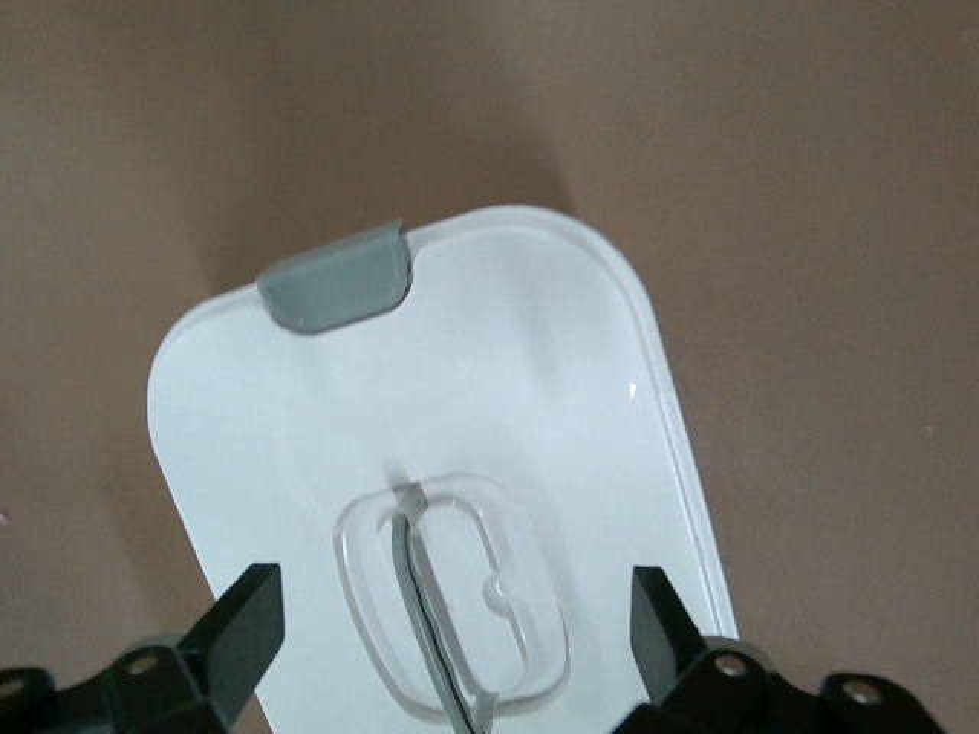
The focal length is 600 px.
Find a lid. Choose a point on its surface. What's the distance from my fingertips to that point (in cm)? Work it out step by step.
Where the fingertips would meet: pixel (457, 597), depth ≈ 16.4 cm
Lid: pixel (467, 450), depth ≈ 24.7 cm
Ahead = object depth − fingertip depth = 24.7 − 16.4 = 8.3 cm
Right of the fingertips ≈ -0.1 cm
Down from the fingertips ≈ -3.0 cm
Straight-line distance = √(ahead² + right² + down²) = √(8.3² + (-0.1)² + (-3.0)²) = 8.8 cm
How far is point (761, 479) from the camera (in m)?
0.39
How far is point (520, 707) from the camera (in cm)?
27.3
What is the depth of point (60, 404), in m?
0.45
